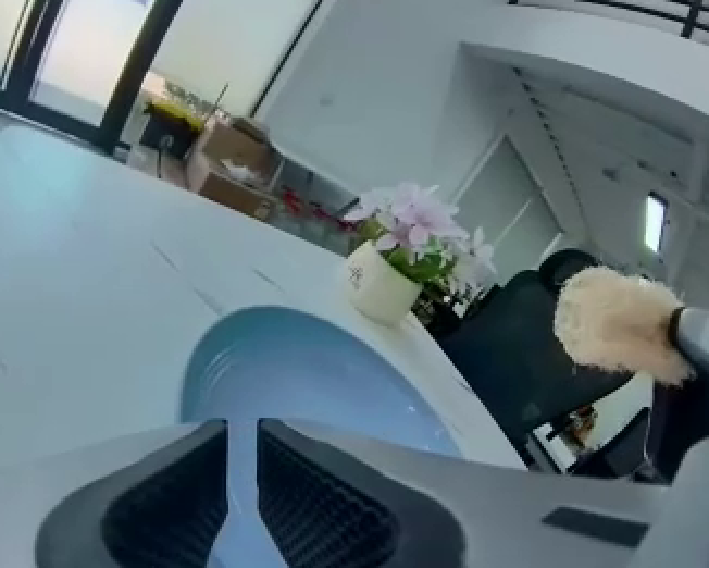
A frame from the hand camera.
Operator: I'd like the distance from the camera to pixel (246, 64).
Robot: 2059 mm.
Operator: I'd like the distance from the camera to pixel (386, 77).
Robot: 2420 mm.
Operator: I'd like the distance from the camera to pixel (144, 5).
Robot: 1433 mm.
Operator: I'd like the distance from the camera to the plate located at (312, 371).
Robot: 276 mm.
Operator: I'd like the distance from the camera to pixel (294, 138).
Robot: 2373 mm.
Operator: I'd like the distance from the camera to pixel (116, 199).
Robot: 273 mm.
